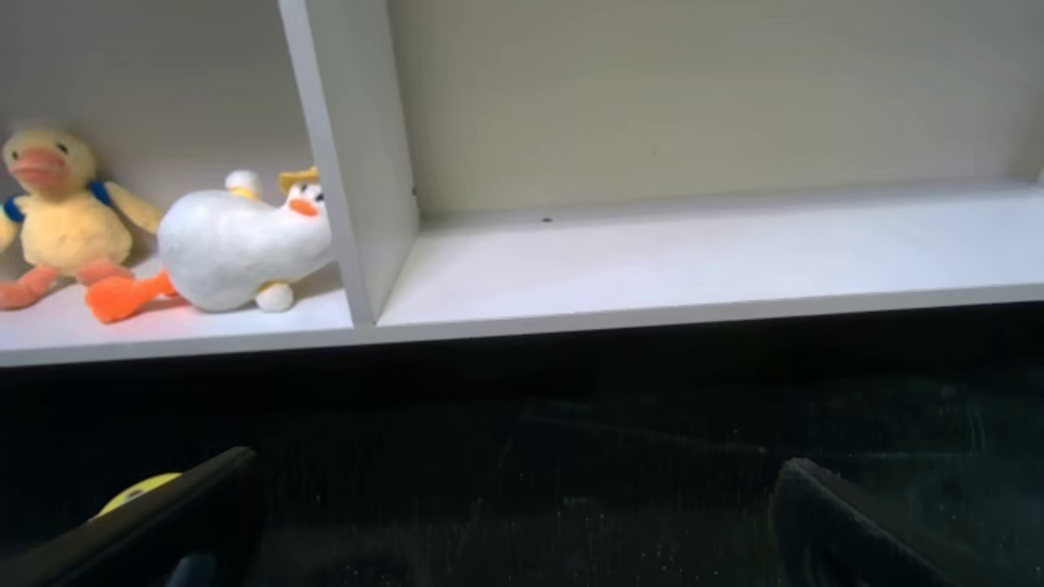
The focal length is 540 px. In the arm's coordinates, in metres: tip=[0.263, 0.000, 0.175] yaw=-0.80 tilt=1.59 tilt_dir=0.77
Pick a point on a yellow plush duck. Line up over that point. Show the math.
Yellow plush duck: pixel (62, 214)
Going straight down, the gripper lands: below the image
Error right in the image ≈ -0.336 m
Error up in the image ≈ 0.284 m
Image right, in the arm's axes = (cos(yaw), sin(yaw)) = (cos(-0.80), sin(-0.80)) = (0.697, -0.717)
Image up, in the arm's axes = (-sin(yaw), cos(yaw)) = (0.717, 0.697)
Move = error right * image right + error up * image up = -0.336 * (0.697, -0.717) + 0.284 * (0.717, 0.697) = (-0.031, 0.439) m
Goal = tip + move = (0.263, 0.000) + (-0.031, 0.439) = (0.232, 0.439) m
Distance to move = sqrt((-0.031)^2 + 0.439^2) = 0.440 m
Lined up to begin with (within 0.02 m)? 0.440 >= 0.02, so no
